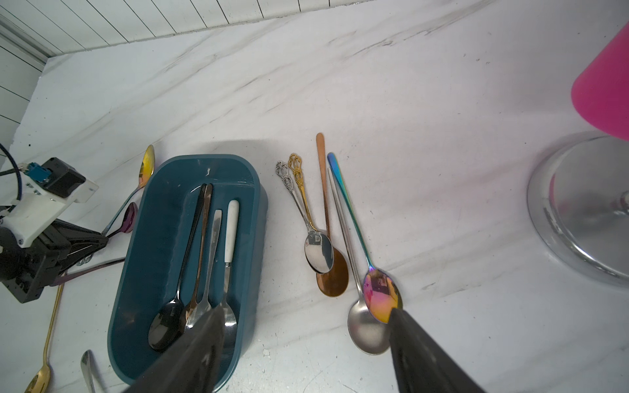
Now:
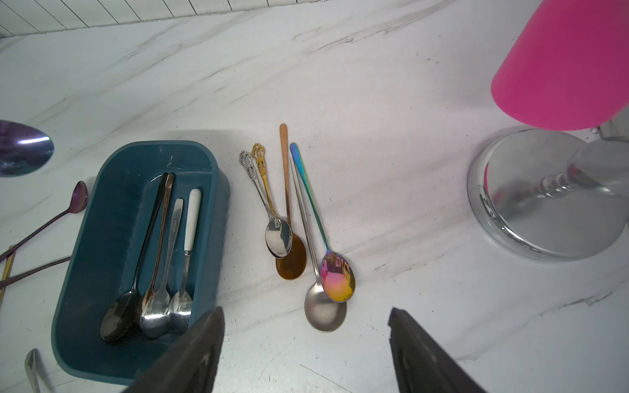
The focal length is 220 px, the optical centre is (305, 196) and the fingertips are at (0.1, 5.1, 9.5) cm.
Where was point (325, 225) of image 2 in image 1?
[367, 239]
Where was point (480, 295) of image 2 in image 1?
[545, 323]
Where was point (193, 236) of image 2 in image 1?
[232, 248]
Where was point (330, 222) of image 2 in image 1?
[372, 237]
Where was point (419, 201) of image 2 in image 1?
[471, 216]
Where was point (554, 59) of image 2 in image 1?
out of view
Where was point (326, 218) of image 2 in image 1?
[367, 232]
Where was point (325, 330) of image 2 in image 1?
[371, 352]
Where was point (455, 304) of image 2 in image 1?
[515, 331]
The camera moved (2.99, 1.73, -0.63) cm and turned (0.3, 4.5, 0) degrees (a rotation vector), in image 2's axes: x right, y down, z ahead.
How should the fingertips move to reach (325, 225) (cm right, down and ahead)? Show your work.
Match in image 1: (367, 239)
Lens distortion: small
Without the rotation = (367, 239) rotated by (-0.3, -4.5, 0) degrees = (349, 239)
Parallax in x = 349 − 325 = 24 px
Pixels from centre = 349 − 305 = 44 px
Depth = (focal length × move right − pixels from centre × move ahead) / parallax = (220 × 2.99 − 44 × (-0.63)) / 24 = (657.8 − (-27.72)) / 24 = 685.52 / 24 = 28.6 cm
Right of the camera ≈ 2.5 cm
Down from the camera ≈ 3.5 cm
Offset = (right, down, depth) − fingertips = (2.5, 3.5, 28.6) − (0.1, 5.1, 9.5) = (2.4, -1.6, 19.1) cm
Would the fingertips close on that exact spot? no
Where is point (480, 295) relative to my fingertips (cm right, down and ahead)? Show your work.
Match in image 1: (545, 323)
Lens distortion: small
Without the rotation = (545, 323) rotated by (-0.3, -4.5, 0) degrees = (511, 315)
Parallax in x = 511 − 480 = 31 px
Pixels from centre = 511 − 305 = 206 px
Depth = (focal length × move right − pixels from centre × move ahead) / parallax = (220 × 2.99 − 206 × (-0.63)) / 31 = (657.8 − (-129.78)) / 31 = 787.58 / 31 = 25.4 cm
Right of the camera ≈ 20.3 cm
Down from the camera ≈ 10.7 cm
Offset = (right, down, depth) − fingertips = (20.3, 10.7, 25.4) − (0.1, 5.1, 9.5) = (20.2, 5.6, 15.9) cm
Would the fingertips close on that exact spot? no
